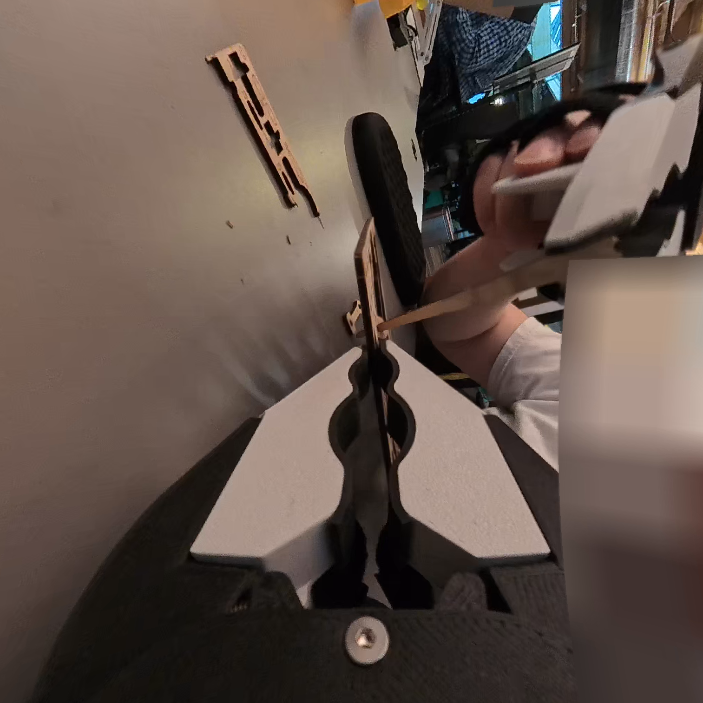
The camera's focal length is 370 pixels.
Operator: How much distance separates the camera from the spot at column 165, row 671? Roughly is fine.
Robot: Depth: 5 centimetres.
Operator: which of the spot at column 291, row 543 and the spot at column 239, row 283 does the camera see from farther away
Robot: It would be the spot at column 239, row 283.
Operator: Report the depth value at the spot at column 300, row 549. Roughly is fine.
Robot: Somewhere near 7 centimetres.
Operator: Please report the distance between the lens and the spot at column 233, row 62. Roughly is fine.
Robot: Approximately 18 centimetres.
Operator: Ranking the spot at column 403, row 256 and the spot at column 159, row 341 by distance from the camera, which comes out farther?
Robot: It's the spot at column 403, row 256.
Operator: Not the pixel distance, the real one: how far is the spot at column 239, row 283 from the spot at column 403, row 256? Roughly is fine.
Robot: approx 24 centimetres
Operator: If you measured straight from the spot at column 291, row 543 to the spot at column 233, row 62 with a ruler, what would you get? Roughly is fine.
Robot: Around 20 centimetres, point to point.
